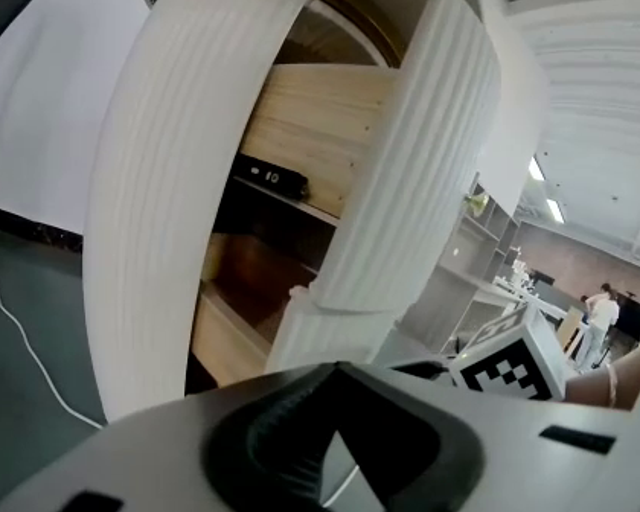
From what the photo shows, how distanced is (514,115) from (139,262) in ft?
7.13

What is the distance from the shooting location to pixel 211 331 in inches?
8.01

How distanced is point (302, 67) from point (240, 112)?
0.06 metres

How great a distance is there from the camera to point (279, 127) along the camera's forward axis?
15.2 centimetres

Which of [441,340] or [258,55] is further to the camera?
[441,340]

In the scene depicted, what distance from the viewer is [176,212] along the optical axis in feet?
0.56

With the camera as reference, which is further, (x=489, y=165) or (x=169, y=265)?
(x=489, y=165)

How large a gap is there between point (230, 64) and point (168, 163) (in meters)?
0.09

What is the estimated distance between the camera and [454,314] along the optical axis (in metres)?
1.09

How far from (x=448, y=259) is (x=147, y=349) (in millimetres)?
1626

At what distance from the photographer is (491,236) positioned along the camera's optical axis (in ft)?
4.60

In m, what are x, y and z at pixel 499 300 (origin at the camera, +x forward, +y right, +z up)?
(1.172, 1.093, -0.278)

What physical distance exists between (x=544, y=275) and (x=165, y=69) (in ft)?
20.21

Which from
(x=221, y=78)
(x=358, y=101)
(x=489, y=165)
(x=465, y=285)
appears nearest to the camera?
(x=358, y=101)

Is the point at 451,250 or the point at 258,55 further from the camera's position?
the point at 451,250

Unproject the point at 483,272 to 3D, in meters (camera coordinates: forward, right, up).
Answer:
(1.493, 1.225, -0.121)

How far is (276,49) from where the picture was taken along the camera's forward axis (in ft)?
0.46

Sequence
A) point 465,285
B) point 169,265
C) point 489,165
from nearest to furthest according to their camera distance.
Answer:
point 169,265 → point 465,285 → point 489,165

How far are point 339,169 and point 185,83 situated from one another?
13.9 centimetres

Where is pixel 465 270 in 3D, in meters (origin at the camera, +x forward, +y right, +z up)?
(1.554, 1.099, -0.111)

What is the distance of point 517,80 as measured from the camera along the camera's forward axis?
3.658 feet

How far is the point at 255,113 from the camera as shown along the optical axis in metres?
0.16

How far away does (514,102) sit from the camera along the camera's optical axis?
1.18 m
